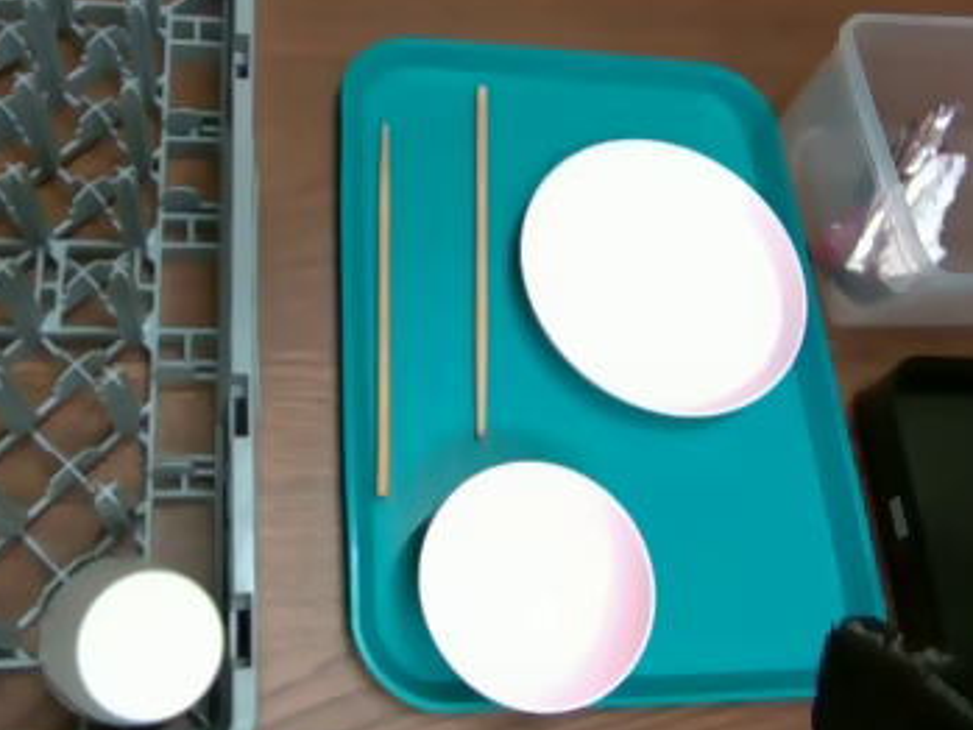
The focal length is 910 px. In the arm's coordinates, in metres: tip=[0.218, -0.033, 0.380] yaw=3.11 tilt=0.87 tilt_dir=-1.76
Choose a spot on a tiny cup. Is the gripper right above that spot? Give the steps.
Tiny cup: at (149, 645)
Where the gripper would land: (249, 693)
Offset right in the picture: about -0.040 m
Offset up in the picture: about 0.017 m
Picture right, in the arm's axes = (cos(yaw), sin(yaw)) = (cos(3.11), sin(3.11)) = (-1.000, 0.032)
Picture up, in the arm's axes = (-sin(yaw), cos(yaw)) = (-0.032, -1.000)
Move = offset right * picture right + offset up * picture up = -0.040 * (-1.000, 0.032) + 0.017 * (-0.032, -1.000) = (0.039, -0.018) m
Goal = tip + move = (0.218, -0.033) + (0.039, -0.018) = (0.257, -0.051) m
Length of the move = sqrt(0.039^2 + (-0.018)^2) = 0.043 m
Lined up (within 0.02 m)? 0.043 >= 0.02, so no
